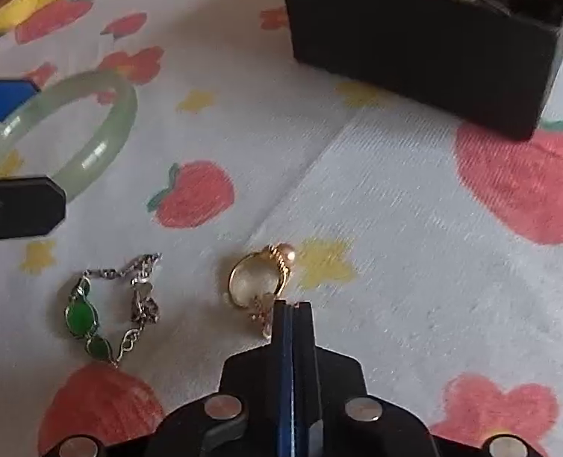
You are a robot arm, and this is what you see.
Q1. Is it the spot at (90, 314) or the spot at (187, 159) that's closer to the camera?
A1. the spot at (90, 314)

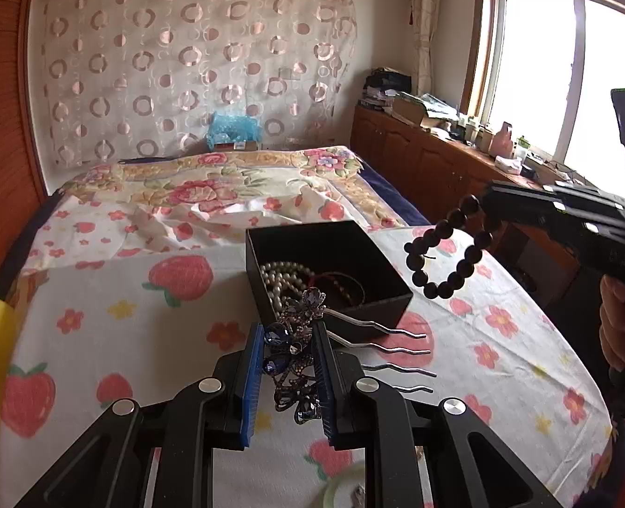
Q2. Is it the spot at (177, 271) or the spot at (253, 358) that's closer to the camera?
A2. the spot at (253, 358)

